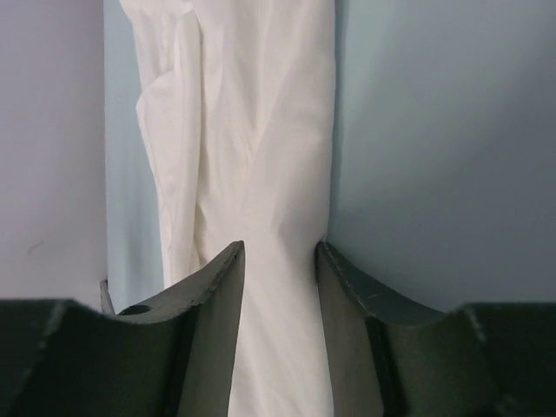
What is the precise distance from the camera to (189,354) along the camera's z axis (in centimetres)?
6.7

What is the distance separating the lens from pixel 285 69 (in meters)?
0.15

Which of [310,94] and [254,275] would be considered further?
[254,275]

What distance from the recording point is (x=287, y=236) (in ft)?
0.50

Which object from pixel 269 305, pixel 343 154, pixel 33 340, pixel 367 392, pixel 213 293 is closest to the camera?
pixel 33 340

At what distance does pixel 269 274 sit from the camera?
0.17 m

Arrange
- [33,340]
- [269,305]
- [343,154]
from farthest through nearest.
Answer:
[269,305]
[343,154]
[33,340]

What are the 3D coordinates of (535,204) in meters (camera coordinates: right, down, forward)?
(0.062, -0.002, 0.083)

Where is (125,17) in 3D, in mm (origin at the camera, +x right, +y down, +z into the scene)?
(-179, -221, 383)

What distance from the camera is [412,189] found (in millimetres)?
110

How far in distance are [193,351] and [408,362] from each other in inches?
1.70

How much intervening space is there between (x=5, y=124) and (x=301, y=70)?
60.3 centimetres

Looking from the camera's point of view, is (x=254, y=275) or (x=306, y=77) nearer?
(x=306, y=77)

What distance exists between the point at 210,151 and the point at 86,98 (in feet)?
1.60

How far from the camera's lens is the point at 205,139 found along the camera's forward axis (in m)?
0.22

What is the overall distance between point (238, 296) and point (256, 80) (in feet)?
0.36

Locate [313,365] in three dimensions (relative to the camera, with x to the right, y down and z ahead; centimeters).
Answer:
(1.4, 7.1, 15.6)

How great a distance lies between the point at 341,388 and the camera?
9.7cm

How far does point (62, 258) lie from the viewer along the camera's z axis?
0.70 meters

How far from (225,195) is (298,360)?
10.4 centimetres

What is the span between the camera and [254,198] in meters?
0.17

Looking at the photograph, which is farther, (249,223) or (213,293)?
(249,223)

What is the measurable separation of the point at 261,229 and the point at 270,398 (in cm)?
9.5
